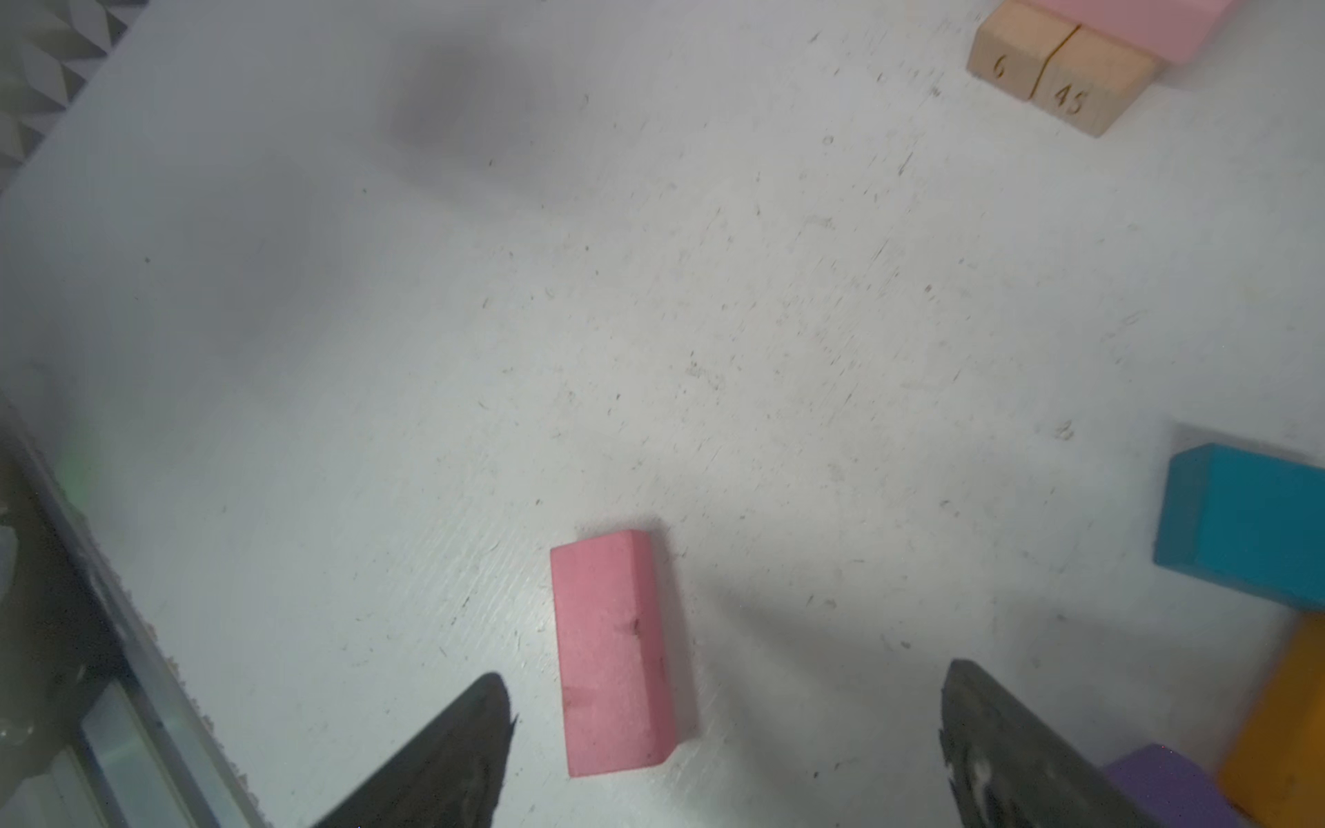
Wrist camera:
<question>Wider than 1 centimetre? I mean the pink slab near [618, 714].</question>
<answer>yes</answer>
